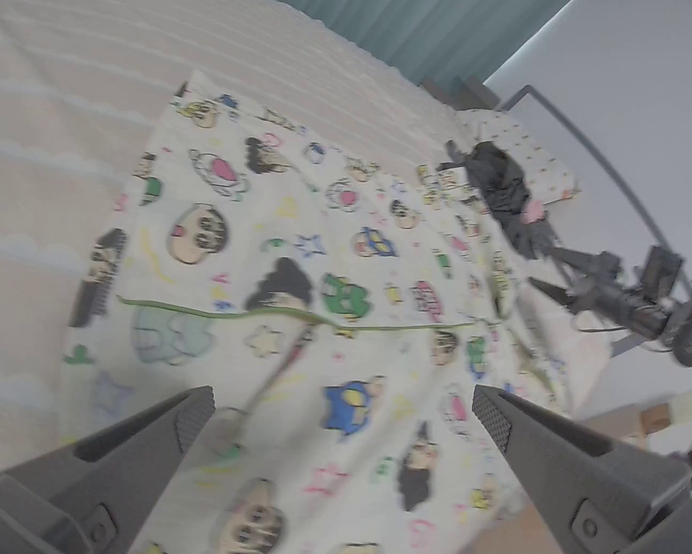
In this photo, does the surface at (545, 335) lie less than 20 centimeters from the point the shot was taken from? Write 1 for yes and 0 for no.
0
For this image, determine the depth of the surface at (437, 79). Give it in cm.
about 148.9 centimeters
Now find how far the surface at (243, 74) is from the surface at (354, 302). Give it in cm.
about 35.5 centimeters
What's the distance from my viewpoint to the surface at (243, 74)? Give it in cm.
about 32.1 centimeters
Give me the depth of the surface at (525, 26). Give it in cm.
about 116.4 centimeters
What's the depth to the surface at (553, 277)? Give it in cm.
about 75.3 centimeters
